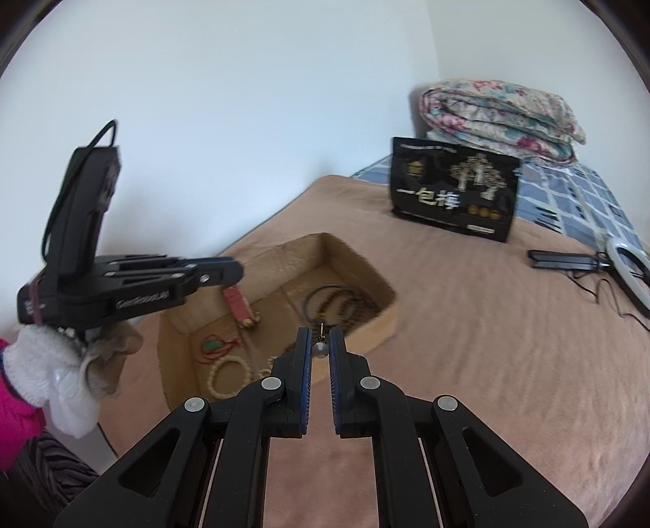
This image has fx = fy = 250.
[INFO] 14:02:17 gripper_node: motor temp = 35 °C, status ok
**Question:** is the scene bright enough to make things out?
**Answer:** yes, it's well lit and most things are easy to make out.

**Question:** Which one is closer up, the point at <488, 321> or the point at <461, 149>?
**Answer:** point at <488, 321>

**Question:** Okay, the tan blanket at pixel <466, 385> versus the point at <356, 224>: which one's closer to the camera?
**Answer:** tan blanket at pixel <466, 385>

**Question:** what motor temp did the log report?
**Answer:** 35 °c

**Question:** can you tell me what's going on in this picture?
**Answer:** a black gripper reaches toward an open cardboard box of bracelets and beads on a bed, while a gloved hand holds another black device on the left.

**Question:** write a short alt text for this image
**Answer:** black gripper jaws over a bed with a cardboard box of beaded jewelry, a black package and a folded floral quilt.

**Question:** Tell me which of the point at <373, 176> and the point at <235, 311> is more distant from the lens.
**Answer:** point at <373, 176>

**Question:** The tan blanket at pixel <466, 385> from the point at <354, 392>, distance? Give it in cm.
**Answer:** 20.5

